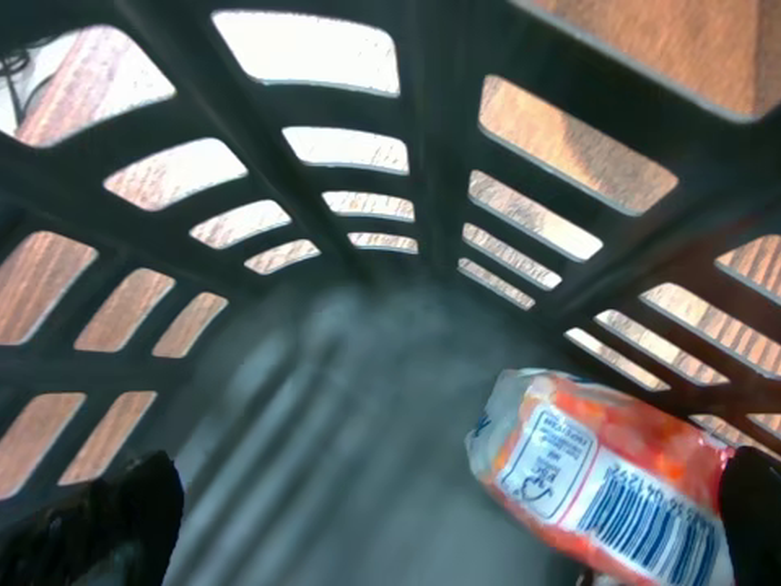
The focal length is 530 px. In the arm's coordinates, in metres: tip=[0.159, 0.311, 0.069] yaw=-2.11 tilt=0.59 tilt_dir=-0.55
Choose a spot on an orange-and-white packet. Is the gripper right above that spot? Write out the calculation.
Orange-and-white packet: pixel (602, 471)
Spot straight below the gripper: (448, 441)
Error right in the picture ≈ 0.027 m
Error up in the picture ≈ 0.002 m
Picture right, in the arm's axes = (cos(yaw), sin(yaw)) = (cos(-2.11), sin(-2.11)) = (-0.513, -0.858)
Picture up, in the arm's axes = (-sin(yaw), cos(yaw)) = (0.858, -0.513)
Move = error right × picture right + error up × picture up = 0.027 × (-0.513, -0.858) + 0.002 × (0.858, -0.513) = (-0.012, -0.024) m
Goal = tip + move = (0.159, 0.311) + (-0.012, -0.024) = (0.147, 0.287) m
Distance to move = √((-0.012)² + (-0.024)²) = 0.027 m
Lined up (within 0.02 m)? 0.027 ≥ 0.02, so no
